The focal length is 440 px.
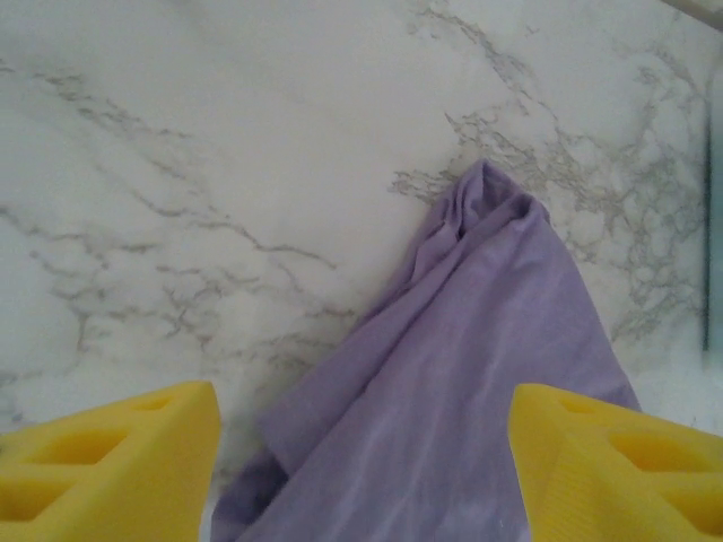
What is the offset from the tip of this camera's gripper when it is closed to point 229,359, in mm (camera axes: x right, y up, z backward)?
(-52, -6, -77)

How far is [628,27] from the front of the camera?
33.0cm

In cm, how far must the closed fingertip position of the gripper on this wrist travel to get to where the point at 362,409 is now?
8.1

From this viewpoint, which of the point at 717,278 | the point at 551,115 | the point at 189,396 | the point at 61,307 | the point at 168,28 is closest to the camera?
the point at 189,396

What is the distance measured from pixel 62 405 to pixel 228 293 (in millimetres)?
66

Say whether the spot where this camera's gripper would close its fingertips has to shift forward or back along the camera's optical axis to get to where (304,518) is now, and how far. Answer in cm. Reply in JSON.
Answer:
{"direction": "forward", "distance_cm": 6.0}

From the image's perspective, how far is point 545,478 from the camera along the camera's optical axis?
7.8 centimetres

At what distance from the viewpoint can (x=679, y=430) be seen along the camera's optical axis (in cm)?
7.1

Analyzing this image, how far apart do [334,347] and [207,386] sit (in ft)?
0.358

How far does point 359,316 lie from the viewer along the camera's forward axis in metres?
0.203

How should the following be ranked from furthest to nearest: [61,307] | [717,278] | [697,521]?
[717,278] → [61,307] → [697,521]

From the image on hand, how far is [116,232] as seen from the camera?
155mm

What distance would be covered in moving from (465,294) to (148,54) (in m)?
0.163

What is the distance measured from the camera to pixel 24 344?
0.460 feet

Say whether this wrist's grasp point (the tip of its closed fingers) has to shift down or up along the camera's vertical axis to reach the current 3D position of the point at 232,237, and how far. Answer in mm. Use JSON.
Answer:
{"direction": "up", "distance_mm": 42}

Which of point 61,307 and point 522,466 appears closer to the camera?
point 522,466

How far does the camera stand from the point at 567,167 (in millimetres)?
285

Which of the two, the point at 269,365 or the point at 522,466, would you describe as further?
the point at 269,365

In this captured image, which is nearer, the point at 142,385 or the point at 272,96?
the point at 142,385

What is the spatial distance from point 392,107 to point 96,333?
161mm

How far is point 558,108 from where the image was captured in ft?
0.928

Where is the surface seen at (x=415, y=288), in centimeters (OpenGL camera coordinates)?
(2.5, -0.9, -20.0)

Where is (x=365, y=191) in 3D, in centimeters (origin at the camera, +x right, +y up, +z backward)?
(0.3, 3.6, -20.7)

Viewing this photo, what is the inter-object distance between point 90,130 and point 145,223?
0.118 ft

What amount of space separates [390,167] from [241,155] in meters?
0.073

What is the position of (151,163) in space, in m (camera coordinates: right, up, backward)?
(-0.076, 0.039, -0.161)

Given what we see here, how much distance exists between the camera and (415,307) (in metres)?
0.198
